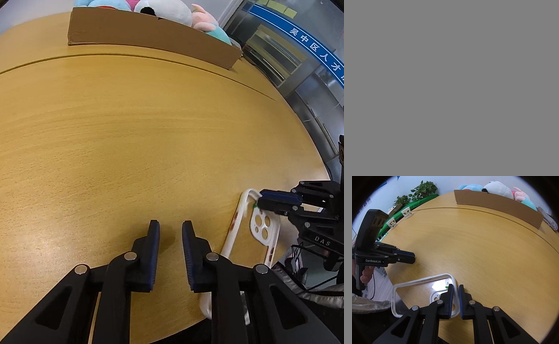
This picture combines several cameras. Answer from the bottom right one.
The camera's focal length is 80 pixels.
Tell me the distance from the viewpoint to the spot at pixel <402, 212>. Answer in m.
0.352 m
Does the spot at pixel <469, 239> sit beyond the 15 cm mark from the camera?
Yep
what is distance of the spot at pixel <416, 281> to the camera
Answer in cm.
15.1 cm
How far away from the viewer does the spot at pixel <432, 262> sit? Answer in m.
0.172 m
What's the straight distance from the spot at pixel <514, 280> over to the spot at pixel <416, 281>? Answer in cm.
19.8 cm
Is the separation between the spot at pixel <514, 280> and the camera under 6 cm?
Nope
